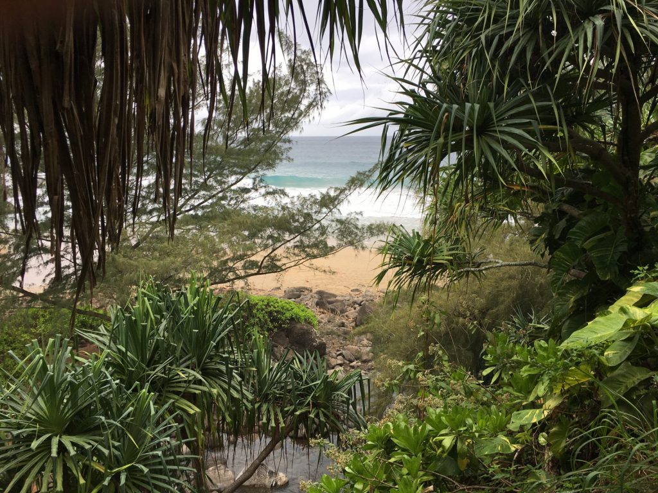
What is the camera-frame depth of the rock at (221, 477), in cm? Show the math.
Opposite edges: (206, 477), (234, 477)
Real size parallel to the image plane ≈ 29.3 cm
Apparent size = 234 - 206 = 28 px
Focal length ≈ 540 px
Distance = focal length * real size / apparent size = 540 * 29.3 / 28 = 565.1 cm
